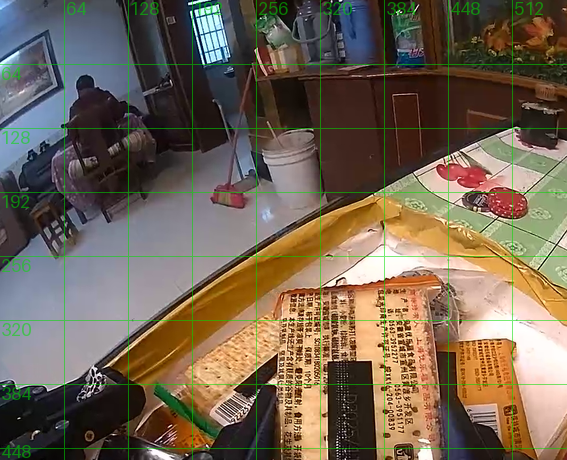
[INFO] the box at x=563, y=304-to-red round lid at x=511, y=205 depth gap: 12.2 cm
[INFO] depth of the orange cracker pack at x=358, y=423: 9.1 cm
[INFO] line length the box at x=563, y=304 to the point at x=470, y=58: 126.0 cm
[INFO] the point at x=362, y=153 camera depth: 149.7 cm
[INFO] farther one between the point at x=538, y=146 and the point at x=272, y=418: The point at x=538, y=146
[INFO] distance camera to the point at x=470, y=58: 105.7 cm
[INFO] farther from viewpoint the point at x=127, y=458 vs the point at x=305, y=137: The point at x=305, y=137
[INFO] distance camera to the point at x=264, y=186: 237.3 cm
